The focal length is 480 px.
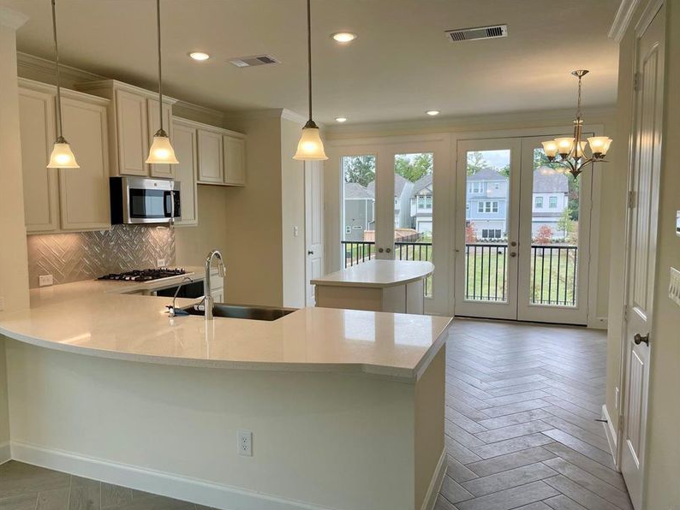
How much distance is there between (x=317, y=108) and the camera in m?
5.66

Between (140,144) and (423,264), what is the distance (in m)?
2.97

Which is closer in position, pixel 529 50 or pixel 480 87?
pixel 529 50

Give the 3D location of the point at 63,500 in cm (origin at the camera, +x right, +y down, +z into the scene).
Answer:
(-145, 129, 252)

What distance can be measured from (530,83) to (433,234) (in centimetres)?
250

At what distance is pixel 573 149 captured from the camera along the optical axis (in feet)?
14.1

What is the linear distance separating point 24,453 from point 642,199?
3.75m

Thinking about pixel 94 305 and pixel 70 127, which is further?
pixel 70 127

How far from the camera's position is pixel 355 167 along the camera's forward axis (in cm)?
702

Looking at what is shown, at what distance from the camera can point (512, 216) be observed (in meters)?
6.27

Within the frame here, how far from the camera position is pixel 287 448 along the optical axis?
2277 mm

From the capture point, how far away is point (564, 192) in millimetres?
6040

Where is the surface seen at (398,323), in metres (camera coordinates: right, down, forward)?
(0.30, 0.35, 2.45)

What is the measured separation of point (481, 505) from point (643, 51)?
2.47 metres

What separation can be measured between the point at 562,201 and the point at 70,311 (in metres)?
5.54

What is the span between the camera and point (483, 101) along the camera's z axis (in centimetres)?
539

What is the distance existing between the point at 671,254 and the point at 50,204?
3.75m

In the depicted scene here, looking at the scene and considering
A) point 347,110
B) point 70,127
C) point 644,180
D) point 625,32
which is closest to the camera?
point 644,180

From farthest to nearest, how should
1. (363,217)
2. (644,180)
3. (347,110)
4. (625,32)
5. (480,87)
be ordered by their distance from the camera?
(363,217)
(347,110)
(480,87)
(625,32)
(644,180)

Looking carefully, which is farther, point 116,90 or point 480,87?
point 480,87

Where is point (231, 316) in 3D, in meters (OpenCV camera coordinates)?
(-0.70, 0.39, 3.09)

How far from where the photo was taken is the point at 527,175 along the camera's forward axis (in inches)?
242

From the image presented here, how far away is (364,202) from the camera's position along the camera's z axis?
23.0ft
